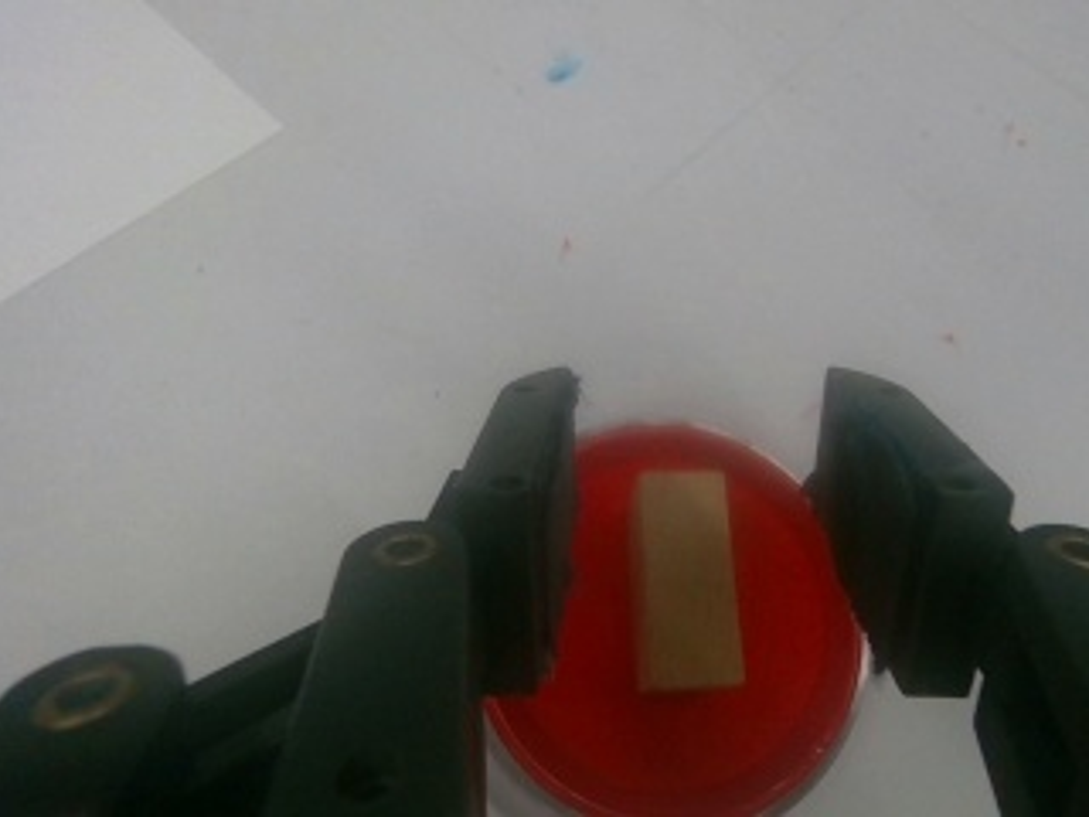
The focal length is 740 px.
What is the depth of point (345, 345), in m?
0.170
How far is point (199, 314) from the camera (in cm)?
16.8
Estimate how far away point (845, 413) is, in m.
0.096
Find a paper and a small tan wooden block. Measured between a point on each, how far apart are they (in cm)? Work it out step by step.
Paper: at (79, 114), depth ≈ 18.4 cm
Small tan wooden block: at (682, 559), depth ≈ 12.2 cm
Difference across the image ≈ 17.8 cm
Depth difference = 18.4 - 12.2 = 6.2 cm
Distance = sqrt(difference across the image^2 + depth difference^2) = sqrt(17.8^2 + 6.2^2) = 18.8 cm
